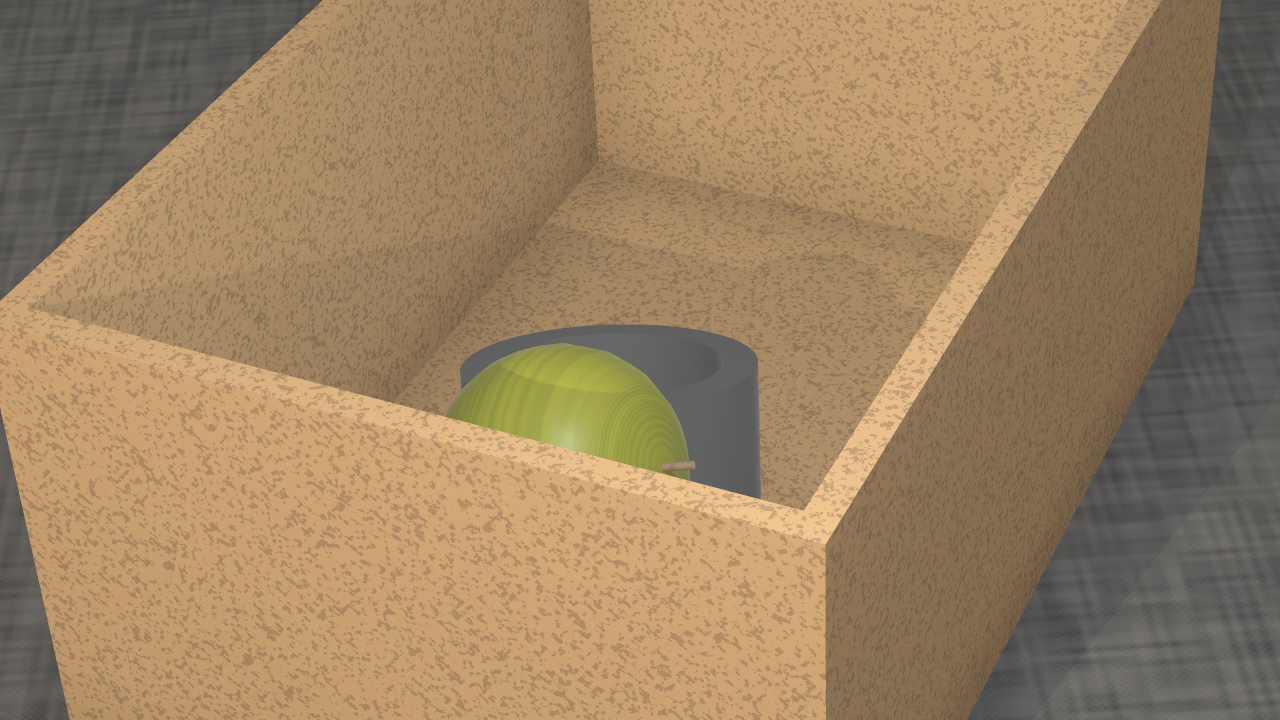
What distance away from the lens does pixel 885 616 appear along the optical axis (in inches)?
30.82

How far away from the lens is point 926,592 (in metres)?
0.818

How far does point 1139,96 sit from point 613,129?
0.288 metres

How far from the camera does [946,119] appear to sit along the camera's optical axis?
1.082 m

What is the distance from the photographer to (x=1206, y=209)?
1.127 meters

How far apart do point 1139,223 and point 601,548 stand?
0.303 m

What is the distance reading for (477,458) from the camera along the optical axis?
0.751 m

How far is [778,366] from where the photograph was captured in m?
1.051

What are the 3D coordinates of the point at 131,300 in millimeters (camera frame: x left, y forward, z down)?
(155, 860, -18)

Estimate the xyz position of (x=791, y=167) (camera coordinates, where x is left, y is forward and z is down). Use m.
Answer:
(-0.060, 1.127, -0.077)

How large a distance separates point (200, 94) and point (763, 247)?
0.905 feet

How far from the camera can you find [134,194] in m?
0.856

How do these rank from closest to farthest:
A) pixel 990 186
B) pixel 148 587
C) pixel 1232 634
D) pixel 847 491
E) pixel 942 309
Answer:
1. pixel 847 491
2. pixel 942 309
3. pixel 148 587
4. pixel 1232 634
5. pixel 990 186

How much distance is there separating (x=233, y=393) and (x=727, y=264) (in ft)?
1.183

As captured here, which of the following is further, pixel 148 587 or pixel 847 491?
pixel 148 587

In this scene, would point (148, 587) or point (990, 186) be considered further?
point (990, 186)

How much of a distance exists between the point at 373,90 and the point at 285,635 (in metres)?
0.226

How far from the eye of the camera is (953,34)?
1.058m

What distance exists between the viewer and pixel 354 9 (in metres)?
0.947

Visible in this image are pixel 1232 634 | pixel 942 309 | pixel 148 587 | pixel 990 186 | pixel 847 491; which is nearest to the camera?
pixel 847 491

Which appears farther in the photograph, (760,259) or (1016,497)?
(760,259)

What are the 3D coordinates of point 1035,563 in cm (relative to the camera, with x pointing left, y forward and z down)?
(-13.2, 94.3, 6.8)

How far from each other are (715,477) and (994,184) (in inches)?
9.29
